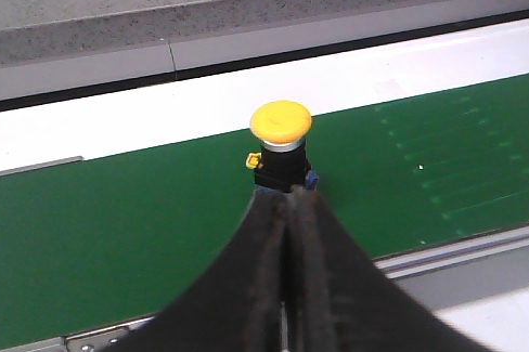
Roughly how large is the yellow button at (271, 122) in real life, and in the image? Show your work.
Actual size ≈ 3.7 cm
Edges: (250, 122), (310, 122)
Size in the image = 310 - 250 = 60 px
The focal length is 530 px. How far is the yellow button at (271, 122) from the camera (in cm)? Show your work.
Distance = focal length * actual size / size in the image = 530 * 3.7 / 60 = 32.7 cm
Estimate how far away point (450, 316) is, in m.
0.364
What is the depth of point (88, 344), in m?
0.301
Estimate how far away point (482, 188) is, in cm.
36.3
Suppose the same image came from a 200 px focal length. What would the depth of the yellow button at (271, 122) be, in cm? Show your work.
Distance = focal length * actual size / size in the image = 200 * 3.7 / 60 = 12.3 cm
